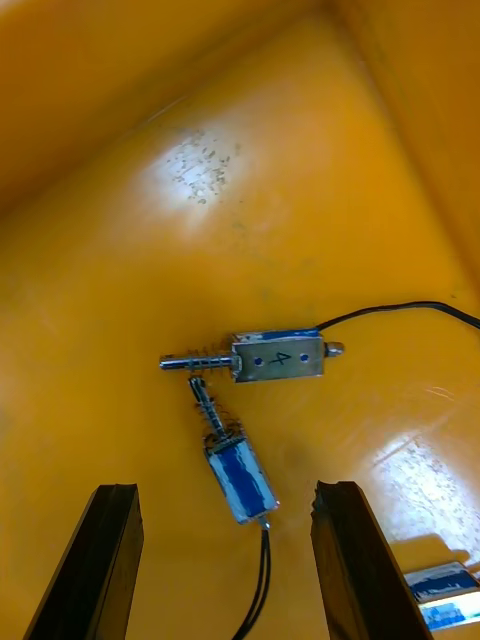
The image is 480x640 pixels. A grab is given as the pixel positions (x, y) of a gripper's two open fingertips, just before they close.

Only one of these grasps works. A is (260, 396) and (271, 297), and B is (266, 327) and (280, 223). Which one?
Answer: A

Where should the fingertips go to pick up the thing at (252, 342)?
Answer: [[249, 298], [261, 399]]

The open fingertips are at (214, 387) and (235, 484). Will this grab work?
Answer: No

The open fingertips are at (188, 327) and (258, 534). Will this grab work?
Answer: No

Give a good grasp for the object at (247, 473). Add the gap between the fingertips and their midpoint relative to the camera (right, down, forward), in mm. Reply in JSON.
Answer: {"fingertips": [[176, 461], [273, 414]], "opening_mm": 38, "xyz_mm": [-2, 45, 140]}

